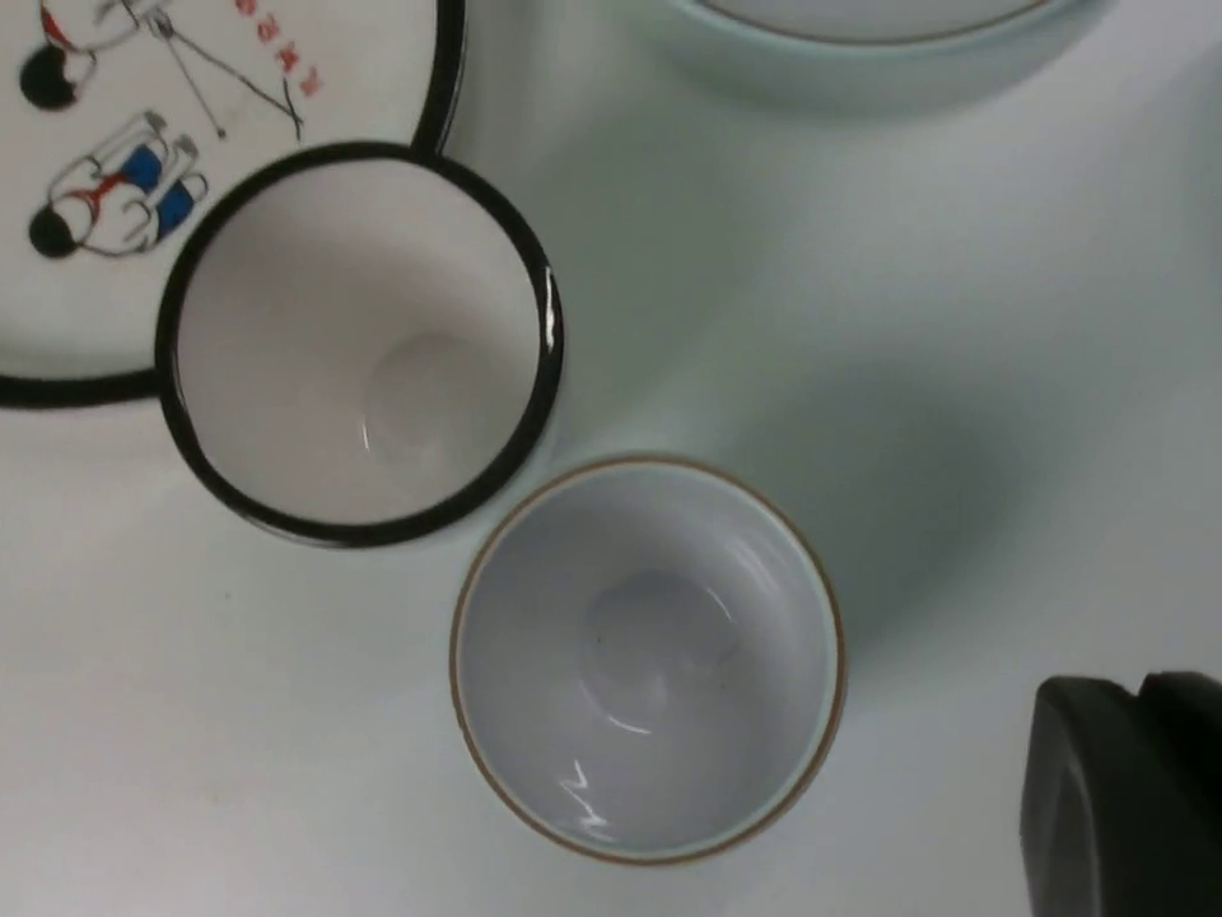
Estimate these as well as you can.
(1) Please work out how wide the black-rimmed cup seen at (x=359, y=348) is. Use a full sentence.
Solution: From the image, the width of the black-rimmed cup seen at (x=359, y=348) is estimated at 7.8 cm.
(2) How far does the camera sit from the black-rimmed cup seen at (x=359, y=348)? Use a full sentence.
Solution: Relative to the camera, the black-rimmed cup seen at (x=359, y=348) sits at a depth of 27.0 cm.
